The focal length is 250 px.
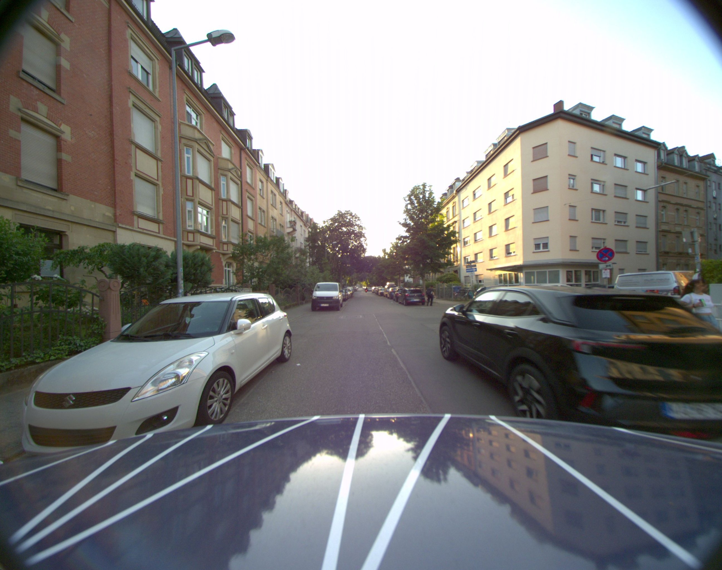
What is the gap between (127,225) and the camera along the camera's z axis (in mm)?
12206

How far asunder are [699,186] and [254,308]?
5313 cm

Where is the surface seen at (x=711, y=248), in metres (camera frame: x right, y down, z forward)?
(45.04, -5.11, 32.69)

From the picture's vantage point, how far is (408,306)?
69.7 feet

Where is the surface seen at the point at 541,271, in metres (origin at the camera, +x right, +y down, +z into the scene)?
(16.53, -1.49, 23.35)

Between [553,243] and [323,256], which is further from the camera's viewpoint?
[323,256]

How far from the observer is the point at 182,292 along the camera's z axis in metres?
7.25

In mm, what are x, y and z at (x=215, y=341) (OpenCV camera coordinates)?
(-1883, 687, 3243)

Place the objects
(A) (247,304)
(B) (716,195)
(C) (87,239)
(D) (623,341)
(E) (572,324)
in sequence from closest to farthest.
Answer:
(D) (623,341), (E) (572,324), (A) (247,304), (C) (87,239), (B) (716,195)

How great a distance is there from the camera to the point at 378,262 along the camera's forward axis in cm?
4085

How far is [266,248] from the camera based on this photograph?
16108mm

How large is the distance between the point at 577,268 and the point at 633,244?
9.83m

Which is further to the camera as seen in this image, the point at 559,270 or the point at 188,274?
the point at 559,270

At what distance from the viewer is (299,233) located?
46.7 metres

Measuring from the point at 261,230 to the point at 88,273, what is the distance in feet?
65.0

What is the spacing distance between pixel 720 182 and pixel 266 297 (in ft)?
191

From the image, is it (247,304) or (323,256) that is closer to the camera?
(247,304)

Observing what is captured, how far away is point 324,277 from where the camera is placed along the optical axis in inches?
1385

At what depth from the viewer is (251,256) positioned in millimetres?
15908

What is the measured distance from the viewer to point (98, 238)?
1099cm

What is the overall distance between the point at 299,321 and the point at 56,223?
32.0 feet

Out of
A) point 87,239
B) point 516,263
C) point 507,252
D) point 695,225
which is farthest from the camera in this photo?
point 695,225

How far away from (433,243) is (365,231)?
2422cm
